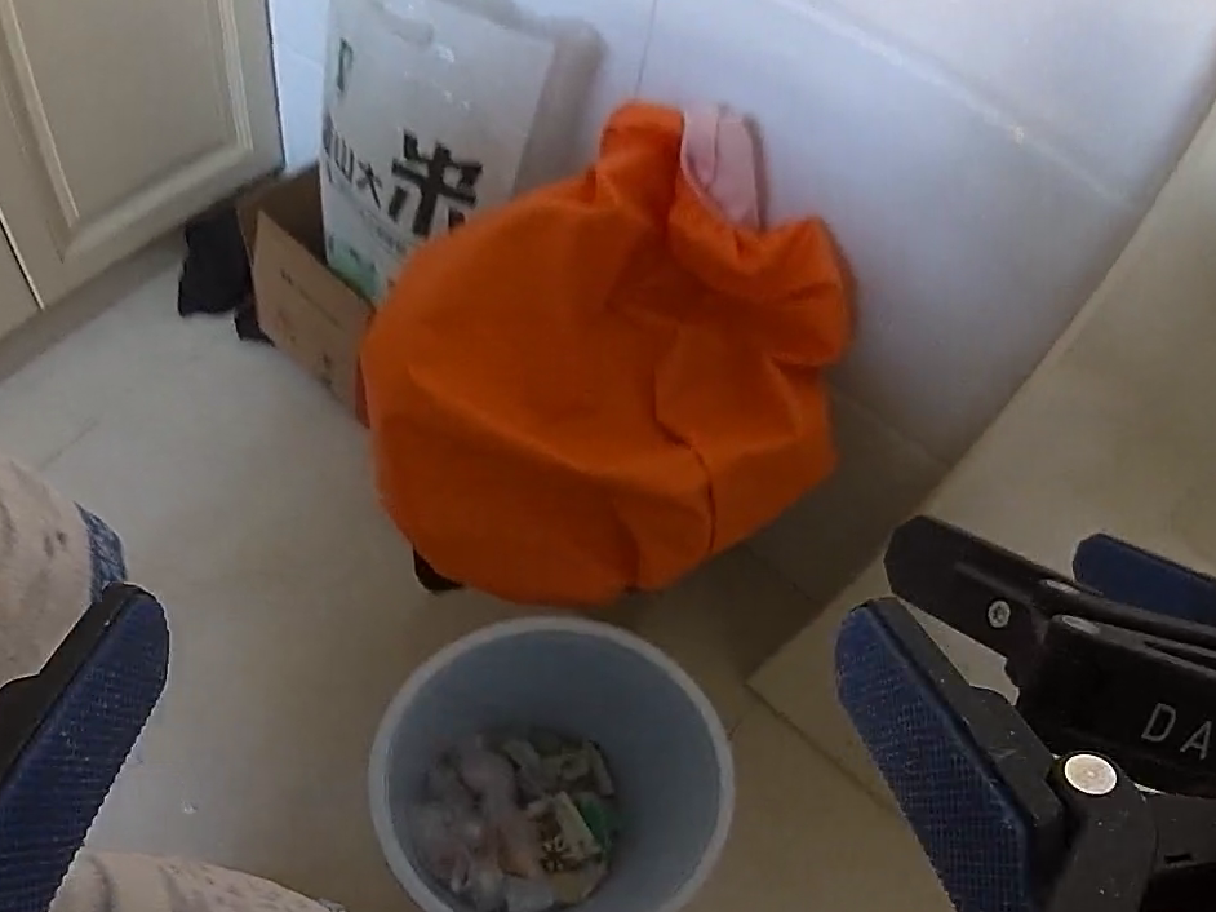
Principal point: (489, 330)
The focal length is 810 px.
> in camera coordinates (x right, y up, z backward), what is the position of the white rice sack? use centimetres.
-6.8, 19.5, -66.1
